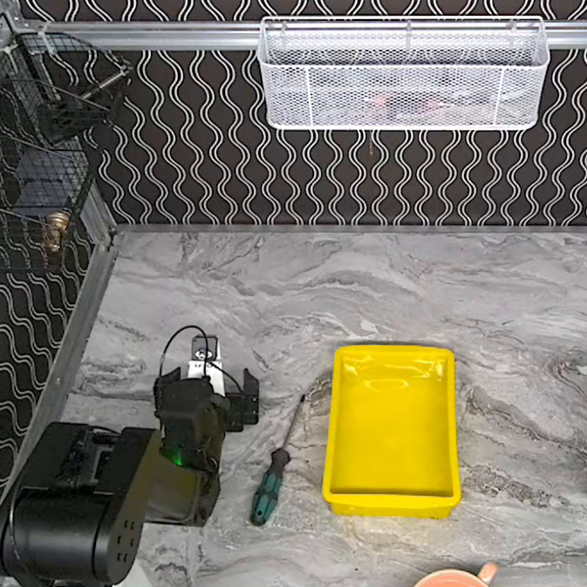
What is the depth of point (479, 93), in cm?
97.7
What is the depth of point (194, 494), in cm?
70.5
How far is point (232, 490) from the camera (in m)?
0.912
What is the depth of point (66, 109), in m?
0.947
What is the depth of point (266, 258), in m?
1.198
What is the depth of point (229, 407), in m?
0.880
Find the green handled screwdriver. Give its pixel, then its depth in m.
(268, 493), 0.884 m
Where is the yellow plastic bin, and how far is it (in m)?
(393, 412), 0.990 m
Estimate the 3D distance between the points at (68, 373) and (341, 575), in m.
0.562
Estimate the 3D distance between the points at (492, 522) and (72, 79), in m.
0.923
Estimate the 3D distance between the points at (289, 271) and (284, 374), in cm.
22.0
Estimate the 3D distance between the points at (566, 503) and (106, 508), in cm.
63.2
